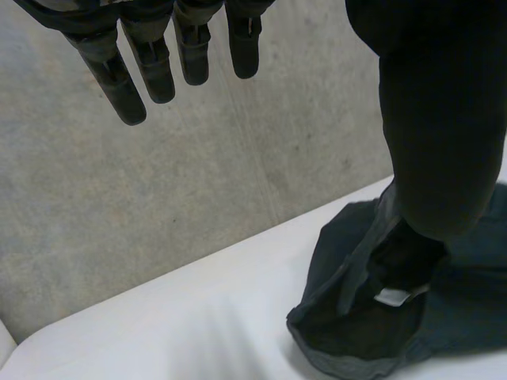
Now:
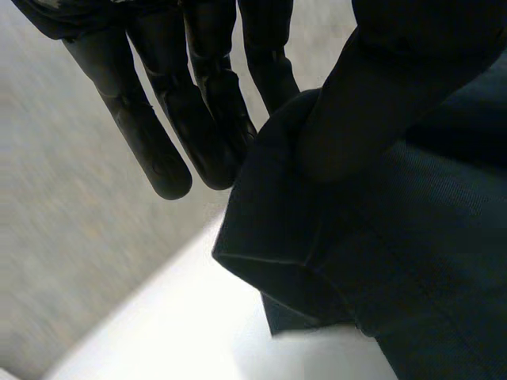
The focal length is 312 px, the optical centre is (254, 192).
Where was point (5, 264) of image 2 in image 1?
[34, 222]
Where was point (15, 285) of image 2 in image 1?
[35, 244]
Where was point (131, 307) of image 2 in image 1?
[124, 300]
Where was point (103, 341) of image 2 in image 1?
[89, 323]
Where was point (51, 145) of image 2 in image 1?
[110, 133]
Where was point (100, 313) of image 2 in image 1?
[95, 294]
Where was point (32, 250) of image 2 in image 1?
[60, 218]
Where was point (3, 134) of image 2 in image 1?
[75, 112]
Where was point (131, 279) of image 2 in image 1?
[134, 274]
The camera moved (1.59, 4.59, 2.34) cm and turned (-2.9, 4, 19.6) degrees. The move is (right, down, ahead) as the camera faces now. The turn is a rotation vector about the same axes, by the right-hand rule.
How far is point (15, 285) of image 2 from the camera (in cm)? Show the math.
In image 1: (35, 244)
Lens distortion: small
Without the rotation = (35, 244) rotated by (2.9, -4, -19.6) degrees = (34, 307)
Shift in y = 307 − 285 = 22 px
Pixels from centre = 307 − 192 = 115 px
Depth = (focal length × move down − pixels from centre × move ahead) / shift = (312 × 4.59 − 115 × 2.34) / 22 = (1432.08 − 269.1) / 22 = 1162.98 / 22 = 52.9 cm
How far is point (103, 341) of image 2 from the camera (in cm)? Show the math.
In image 1: (89, 323)
Lens distortion: small
Without the rotation = (89, 323) rotated by (2.9, -4, -19.6) degrees = (117, 361)
Shift in y = 361 − 341 = 20 px
Pixels from centre = 361 − 192 = 169 px
Depth = (focal length × move down − pixels from centre × move ahead) / shift = (312 × 4.59 − 169 × 2.34) / 20 = (1432.08 − 395.46) / 20 = 1036.62 / 20 = 51.8 cm
